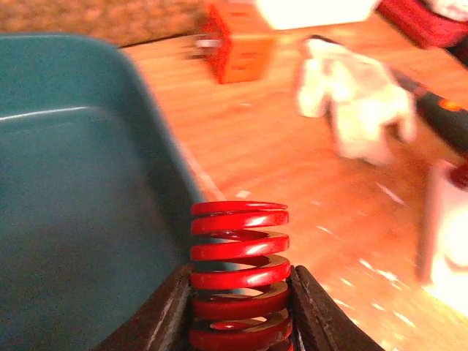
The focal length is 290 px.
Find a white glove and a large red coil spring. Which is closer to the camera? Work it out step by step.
White glove: at (341, 80), depth ≈ 34.4 cm
Large red coil spring: at (232, 322), depth ≈ 7.1 cm
Compare the depths: 7.1 < 34.4
Closer: large red coil spring
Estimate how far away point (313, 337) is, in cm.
6.2
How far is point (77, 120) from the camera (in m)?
0.235
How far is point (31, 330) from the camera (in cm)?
15.7
